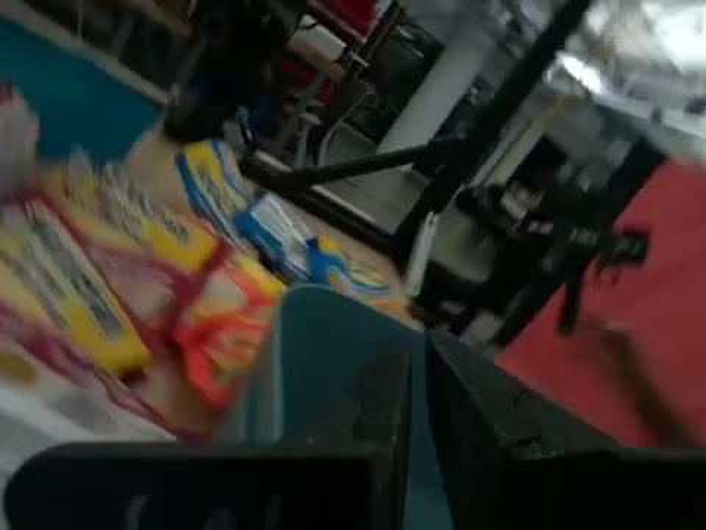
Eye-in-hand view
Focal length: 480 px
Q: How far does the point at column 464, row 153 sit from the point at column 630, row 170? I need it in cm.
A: 249.2
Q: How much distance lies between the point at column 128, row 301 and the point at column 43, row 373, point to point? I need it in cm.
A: 8.3
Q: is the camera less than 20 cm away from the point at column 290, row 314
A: no
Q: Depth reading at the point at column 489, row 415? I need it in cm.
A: 6.5
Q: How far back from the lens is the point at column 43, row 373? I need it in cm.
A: 22.6
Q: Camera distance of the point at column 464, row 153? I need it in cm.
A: 78.3
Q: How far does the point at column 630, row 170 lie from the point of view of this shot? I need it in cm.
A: 275.2
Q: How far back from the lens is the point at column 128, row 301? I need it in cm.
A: 30.4
